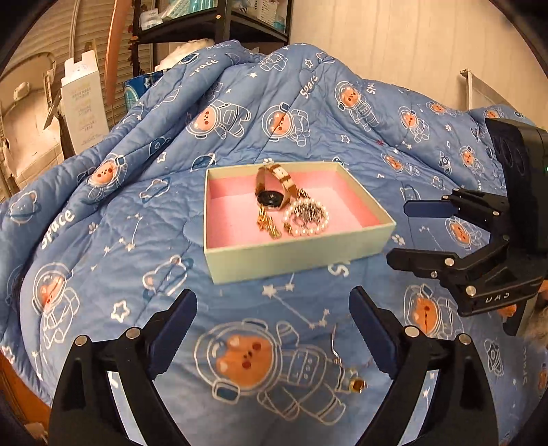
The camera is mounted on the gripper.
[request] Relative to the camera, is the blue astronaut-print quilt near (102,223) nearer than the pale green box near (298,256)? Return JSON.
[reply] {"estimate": false}
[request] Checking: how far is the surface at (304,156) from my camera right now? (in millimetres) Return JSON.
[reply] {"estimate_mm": 398}
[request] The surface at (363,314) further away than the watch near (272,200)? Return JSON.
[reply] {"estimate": false}
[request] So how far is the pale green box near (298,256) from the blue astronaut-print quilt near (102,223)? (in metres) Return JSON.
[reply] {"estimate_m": 0.269}
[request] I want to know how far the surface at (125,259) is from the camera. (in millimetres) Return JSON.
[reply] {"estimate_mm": 193}
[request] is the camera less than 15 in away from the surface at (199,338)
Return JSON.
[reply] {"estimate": true}
